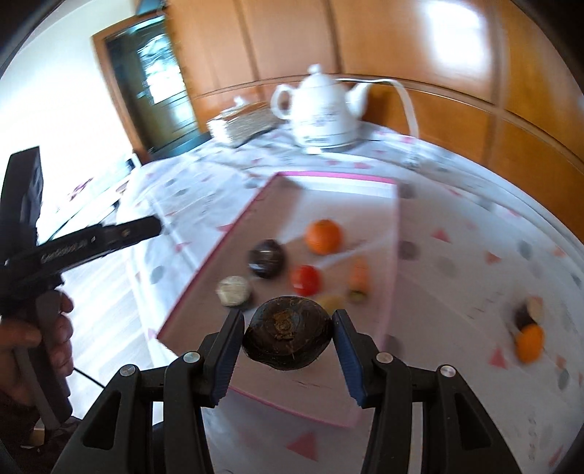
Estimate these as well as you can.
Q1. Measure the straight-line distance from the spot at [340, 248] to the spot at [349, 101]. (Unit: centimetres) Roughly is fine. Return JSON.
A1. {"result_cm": 33}

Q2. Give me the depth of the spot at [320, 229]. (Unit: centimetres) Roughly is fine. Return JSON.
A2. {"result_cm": 23}

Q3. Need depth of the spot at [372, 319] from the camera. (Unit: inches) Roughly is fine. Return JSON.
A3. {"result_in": 7}

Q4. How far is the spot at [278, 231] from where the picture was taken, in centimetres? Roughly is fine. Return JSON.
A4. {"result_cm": 29}

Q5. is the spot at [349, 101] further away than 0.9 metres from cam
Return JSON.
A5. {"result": false}

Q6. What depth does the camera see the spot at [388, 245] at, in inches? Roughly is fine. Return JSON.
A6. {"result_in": 9}

